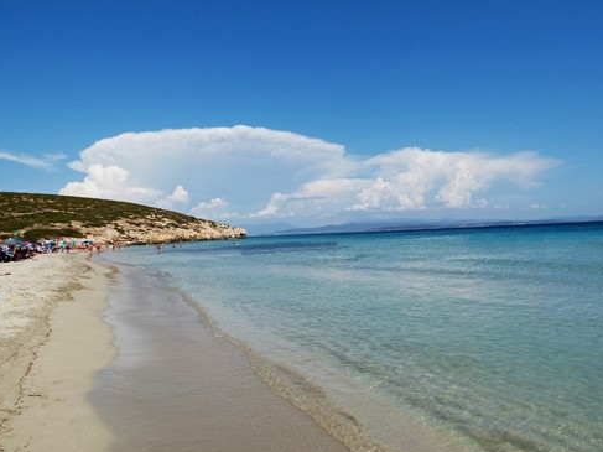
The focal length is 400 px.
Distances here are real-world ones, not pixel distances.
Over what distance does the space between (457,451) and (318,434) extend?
216 cm

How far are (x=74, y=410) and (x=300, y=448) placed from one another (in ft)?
14.1

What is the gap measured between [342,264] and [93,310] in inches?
1105

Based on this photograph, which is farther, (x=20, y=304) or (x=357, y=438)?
(x=20, y=304)

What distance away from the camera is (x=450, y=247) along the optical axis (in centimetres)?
6887

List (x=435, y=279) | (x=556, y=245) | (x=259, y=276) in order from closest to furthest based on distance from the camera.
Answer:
1. (x=435, y=279)
2. (x=259, y=276)
3. (x=556, y=245)

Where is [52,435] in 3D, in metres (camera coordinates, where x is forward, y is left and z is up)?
(6.28, 3.89, -3.28)

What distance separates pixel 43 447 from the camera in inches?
230

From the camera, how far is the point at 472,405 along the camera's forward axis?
7697 mm

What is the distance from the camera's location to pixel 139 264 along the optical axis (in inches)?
1934

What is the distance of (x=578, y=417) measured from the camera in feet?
23.5

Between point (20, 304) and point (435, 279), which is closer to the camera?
point (20, 304)

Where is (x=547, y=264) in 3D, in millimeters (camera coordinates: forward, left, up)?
(34106, -21145, -3339)

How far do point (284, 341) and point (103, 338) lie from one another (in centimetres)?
581

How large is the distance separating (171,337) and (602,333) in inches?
547

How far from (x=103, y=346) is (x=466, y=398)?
10.1 metres

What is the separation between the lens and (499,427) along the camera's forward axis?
6797mm

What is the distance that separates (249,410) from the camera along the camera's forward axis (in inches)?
294

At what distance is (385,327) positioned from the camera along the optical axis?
14.0 m

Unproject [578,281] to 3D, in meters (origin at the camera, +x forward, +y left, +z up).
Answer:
(23.70, -16.56, -3.36)

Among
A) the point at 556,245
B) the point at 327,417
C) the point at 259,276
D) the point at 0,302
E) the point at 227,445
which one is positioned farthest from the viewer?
the point at 556,245

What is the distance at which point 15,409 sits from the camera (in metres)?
7.11

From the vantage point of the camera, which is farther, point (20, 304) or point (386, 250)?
point (386, 250)
